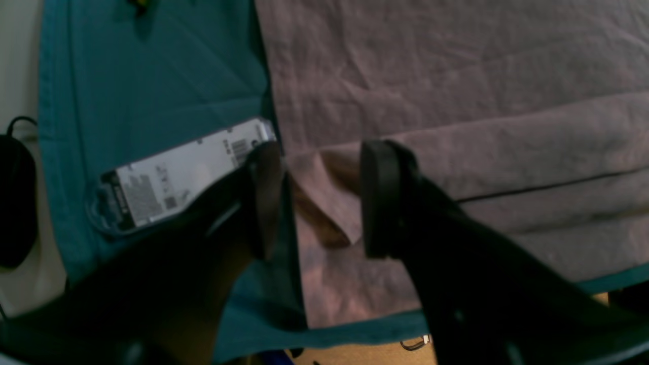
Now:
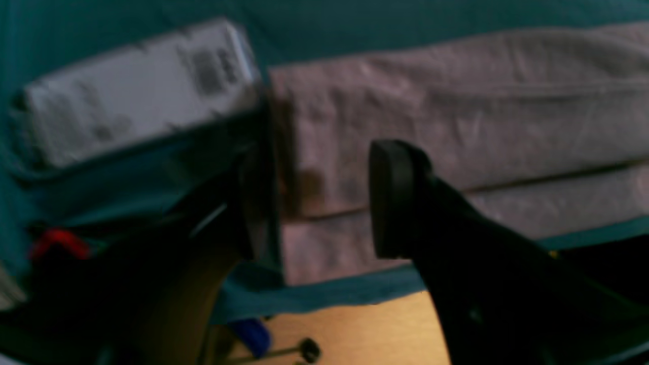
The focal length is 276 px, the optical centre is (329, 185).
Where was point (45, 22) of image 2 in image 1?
[132, 121]
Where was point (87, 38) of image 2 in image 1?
[160, 132]
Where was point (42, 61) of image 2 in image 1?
[128, 149]
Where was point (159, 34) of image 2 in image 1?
[210, 126]
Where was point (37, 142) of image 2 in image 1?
[122, 208]
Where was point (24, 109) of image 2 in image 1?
[115, 185]
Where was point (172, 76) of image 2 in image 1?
[219, 159]
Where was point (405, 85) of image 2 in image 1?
hidden
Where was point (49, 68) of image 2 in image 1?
[133, 154]
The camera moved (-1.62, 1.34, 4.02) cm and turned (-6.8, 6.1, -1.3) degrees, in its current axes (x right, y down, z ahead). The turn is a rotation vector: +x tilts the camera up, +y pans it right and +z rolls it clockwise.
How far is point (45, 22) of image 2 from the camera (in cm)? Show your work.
Match in image 1: (132, 121)
Lens distortion: too large to triangulate
Depth ≈ 15.2 cm
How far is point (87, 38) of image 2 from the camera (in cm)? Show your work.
Match in image 1: (160, 132)
Lens distortion: small
Without the rotation = (160, 132) rotated by (6.8, -6.1, 1.3) degrees = (112, 87)
Disparity in y = 87 - 38 = 49 px
Pixels from centre = 87 - 185 = -98 px
Depth = (focal length × move down - pixels from centre × move ahead) / disparity = (276 × 1.34 - (-98) × 4.02) / 49 = (369.84 - (-393.96)) / 49 = 763.8 / 49 = 15.6 cm
